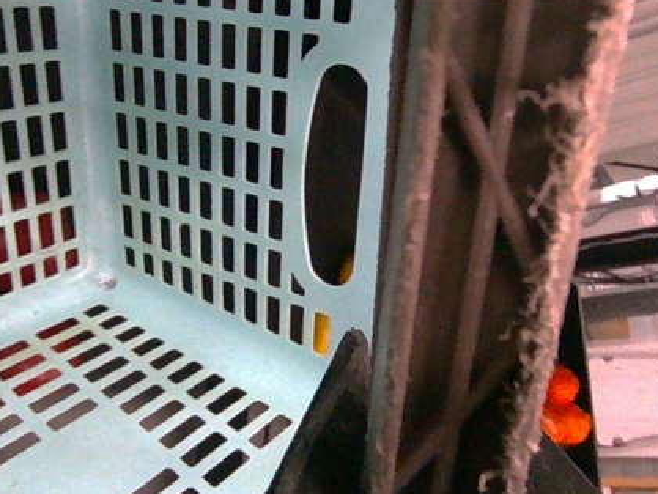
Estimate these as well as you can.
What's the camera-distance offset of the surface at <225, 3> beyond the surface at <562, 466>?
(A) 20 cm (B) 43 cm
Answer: (A)
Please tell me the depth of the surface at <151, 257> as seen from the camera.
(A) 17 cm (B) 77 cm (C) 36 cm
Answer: (C)
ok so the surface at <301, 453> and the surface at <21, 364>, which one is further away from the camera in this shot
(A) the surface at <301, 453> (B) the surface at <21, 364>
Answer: (B)
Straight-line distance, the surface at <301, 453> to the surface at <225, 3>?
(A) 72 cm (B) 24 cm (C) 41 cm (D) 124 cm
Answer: (B)
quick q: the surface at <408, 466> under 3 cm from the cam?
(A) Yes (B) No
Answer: (B)
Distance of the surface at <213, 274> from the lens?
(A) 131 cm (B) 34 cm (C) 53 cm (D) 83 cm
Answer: (B)
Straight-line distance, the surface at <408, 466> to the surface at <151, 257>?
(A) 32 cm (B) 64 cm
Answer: (A)
